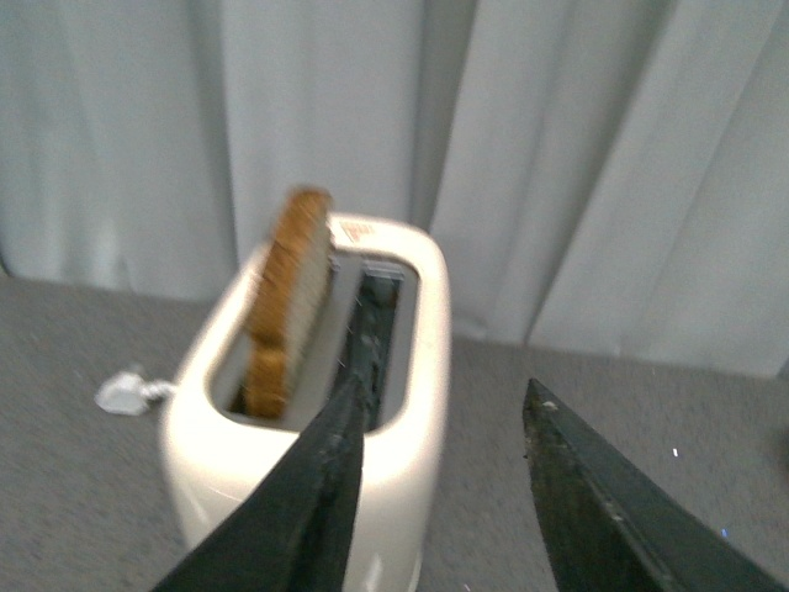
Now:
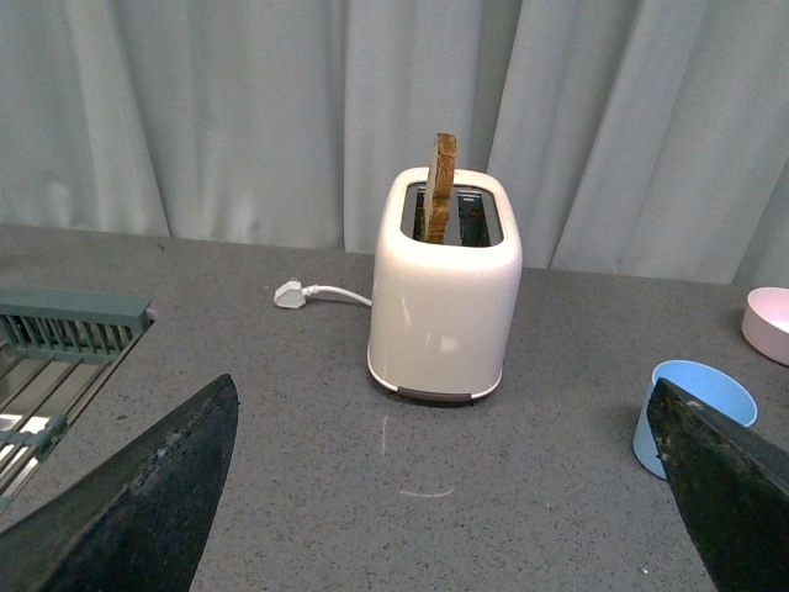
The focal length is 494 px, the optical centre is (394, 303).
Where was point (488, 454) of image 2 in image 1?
out of view
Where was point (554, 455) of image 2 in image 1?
out of view
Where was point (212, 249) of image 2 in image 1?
[57, 297]
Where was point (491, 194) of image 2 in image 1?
[416, 274]
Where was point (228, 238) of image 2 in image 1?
[86, 278]
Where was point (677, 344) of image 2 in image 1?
[703, 497]
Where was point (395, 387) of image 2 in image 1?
out of view
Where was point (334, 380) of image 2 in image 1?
[141, 575]
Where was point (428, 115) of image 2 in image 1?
[345, 128]
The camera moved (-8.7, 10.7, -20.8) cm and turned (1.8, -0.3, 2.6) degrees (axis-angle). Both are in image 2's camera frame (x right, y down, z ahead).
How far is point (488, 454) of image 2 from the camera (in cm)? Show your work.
In image 1: out of view, so can't triangulate
Depth by eye ~ 44.0 cm
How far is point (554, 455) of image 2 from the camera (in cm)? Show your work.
In image 1: out of view, so can't triangulate
Depth by eye ~ 44.2 cm
